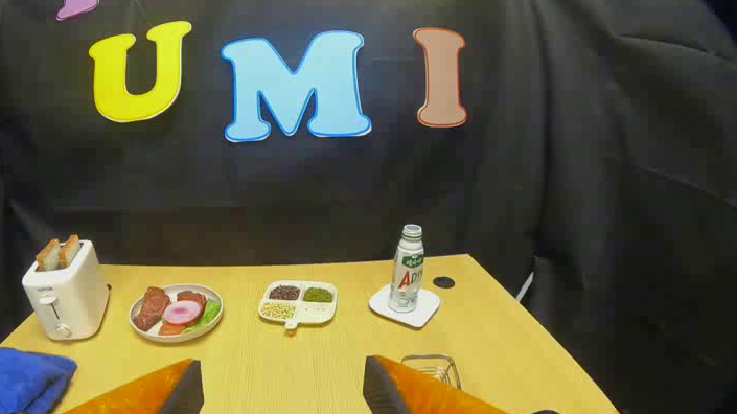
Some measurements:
depth check: the surface at (273, 295) beyond the surface at (179, 349)? Reply YES or NO.
YES.

Camera-to-surface at (501, 209) range? Reply in plain English.
The surface at (501, 209) is at a depth of 0.991m.

Tell me how far into the scene the surface at (358, 362) sits, measured from the camera. Reply in plain English.
The surface at (358, 362) sits 0.520m from the camera.

How far from the camera would you say the surface at (49, 98) is? Reply in plain English.
The depth at the surface at (49, 98) is 0.555m.

